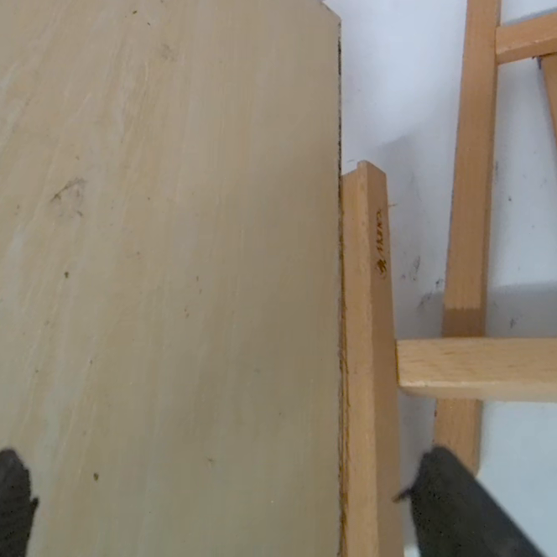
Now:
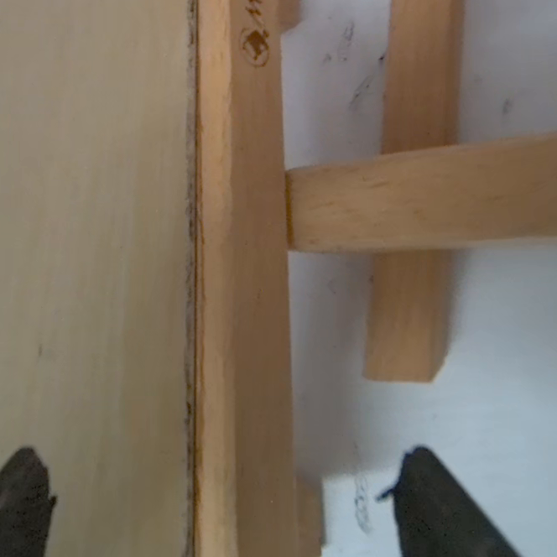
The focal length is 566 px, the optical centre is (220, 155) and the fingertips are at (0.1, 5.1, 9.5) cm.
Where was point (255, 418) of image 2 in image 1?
[382, 473]
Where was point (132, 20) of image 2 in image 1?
[315, 243]
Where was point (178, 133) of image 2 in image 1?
[334, 309]
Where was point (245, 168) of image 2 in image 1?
[376, 333]
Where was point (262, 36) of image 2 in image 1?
[383, 262]
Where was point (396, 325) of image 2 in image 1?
[451, 443]
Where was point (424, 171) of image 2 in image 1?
[474, 348]
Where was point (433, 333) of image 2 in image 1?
[472, 450]
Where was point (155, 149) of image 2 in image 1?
[324, 316]
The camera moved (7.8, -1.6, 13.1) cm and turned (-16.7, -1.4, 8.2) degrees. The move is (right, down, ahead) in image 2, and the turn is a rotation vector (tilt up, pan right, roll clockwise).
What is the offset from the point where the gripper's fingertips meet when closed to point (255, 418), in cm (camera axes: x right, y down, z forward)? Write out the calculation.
Same point in image 1: (382, 473)
Lens distortion: small, but non-square pixels can throw off triangulation
Depth ≈ 12.8 cm
Right of the camera ≈ 0.8 cm
Down from the camera ≈ 5.6 cm
From the fingertips = (right, down, depth) - fingertips = (0.8, 5.6, 12.8) - (0.1, 5.1, 9.5) = (0.7, 0.5, 3.3) cm
Is that point where the fingertips would close? no
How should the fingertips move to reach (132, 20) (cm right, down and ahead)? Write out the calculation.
Same point in image 1: (315, 243)
Lens distortion: small
Corrected for the turn = (315, 243) rotated by (16.7, 1.4, -8.2) degrees = (329, 62)
Disparity in x = 329 - 132 = 197 px
Pixels from centre = 329 - 220 = 109 px
Depth = (focal length * move right - pixels from centre * move ahead) / disparity = (566 * 7.8 - 109 * 13.1) / 197 = (4414.8 - 1427.9) / 197 = 2986.9 / 197 = 15.2 cm
Right of the camera ≈ -2.3 cm
Down from the camera ≈ -3.4 cm
From the fingertips = (right, down, depth) - fingertips = (-2.3, -3.4, 15.2) - (0.1, 5.1, 9.5) = (-2.4, -8.5, 5.7) cm
Is that point where the fingertips would close? no
